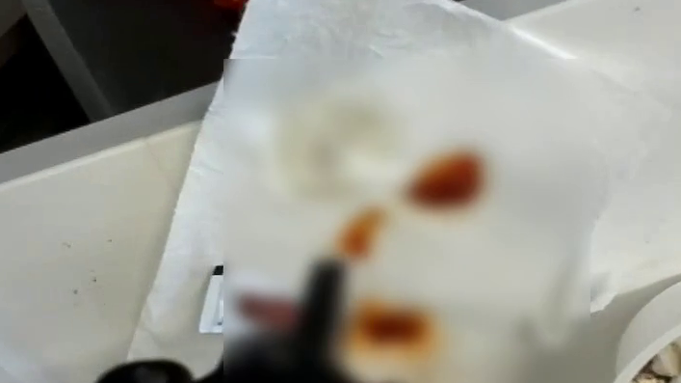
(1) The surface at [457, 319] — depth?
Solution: 37.0 centimetres.
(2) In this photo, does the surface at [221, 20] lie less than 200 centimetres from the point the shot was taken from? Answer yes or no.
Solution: Yes.
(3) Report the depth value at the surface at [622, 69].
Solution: 29.5 centimetres.
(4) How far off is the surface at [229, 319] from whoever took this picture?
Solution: 36.8 centimetres.
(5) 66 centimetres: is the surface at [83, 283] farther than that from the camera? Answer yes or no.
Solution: No.
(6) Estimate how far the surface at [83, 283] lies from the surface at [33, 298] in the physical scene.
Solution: 2.8 centimetres.
